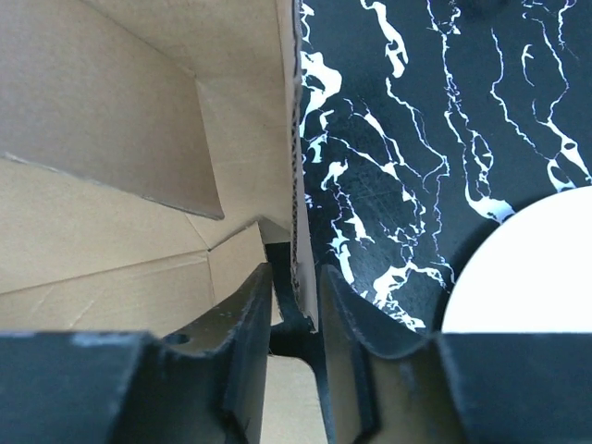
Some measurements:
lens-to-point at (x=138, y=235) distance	20 cm.
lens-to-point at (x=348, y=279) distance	23 cm.
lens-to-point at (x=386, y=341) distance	7 cm.
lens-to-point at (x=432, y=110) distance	23 cm.
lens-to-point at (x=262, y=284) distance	12 cm.
